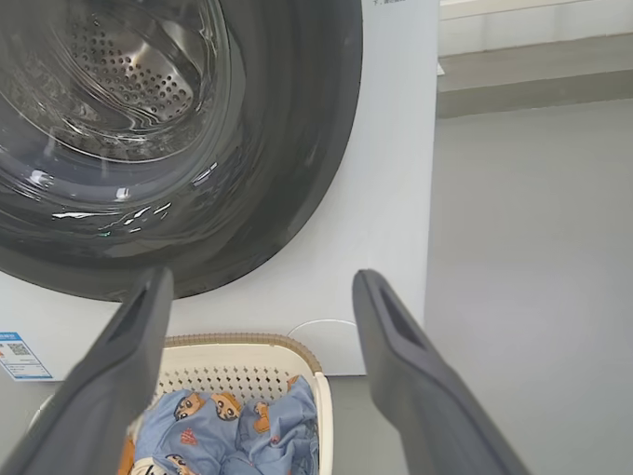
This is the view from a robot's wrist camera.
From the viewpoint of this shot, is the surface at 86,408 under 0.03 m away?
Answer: No.
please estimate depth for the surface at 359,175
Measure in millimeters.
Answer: 414
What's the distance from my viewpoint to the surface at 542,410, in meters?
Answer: 0.566
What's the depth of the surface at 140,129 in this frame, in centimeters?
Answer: 43.2
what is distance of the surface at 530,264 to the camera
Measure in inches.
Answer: 29.9
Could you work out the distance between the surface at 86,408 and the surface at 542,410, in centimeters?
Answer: 60.6
